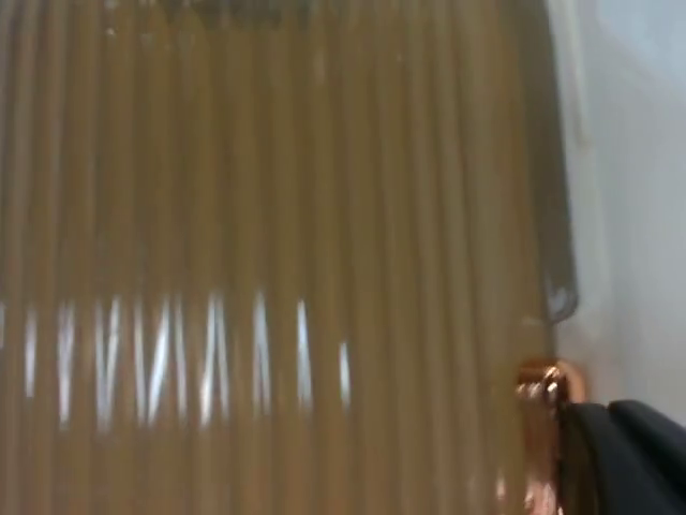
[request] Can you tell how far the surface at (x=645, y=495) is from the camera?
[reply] approx. 8.5 cm
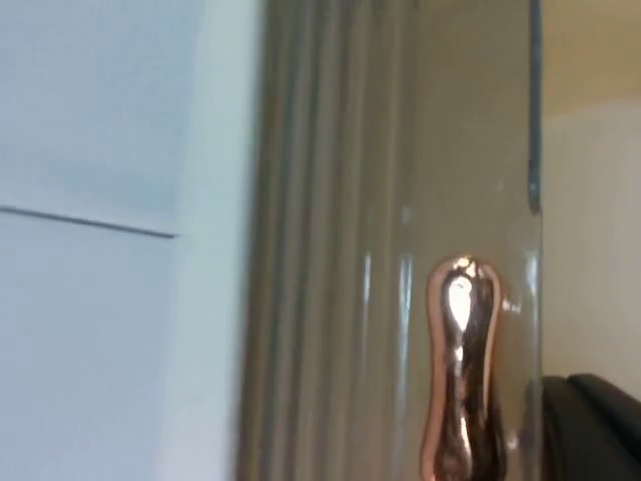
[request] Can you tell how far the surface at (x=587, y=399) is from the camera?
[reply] approx. 10.5 cm
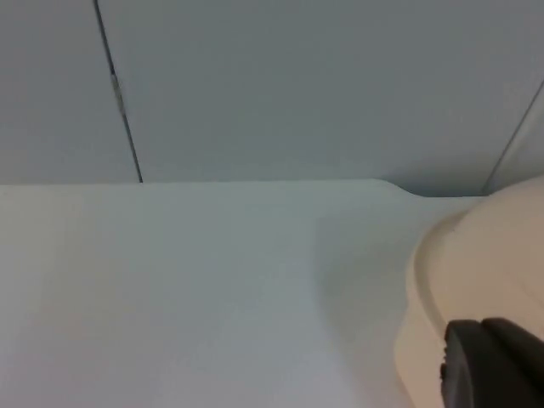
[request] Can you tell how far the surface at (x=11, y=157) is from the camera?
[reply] approx. 53.0 cm
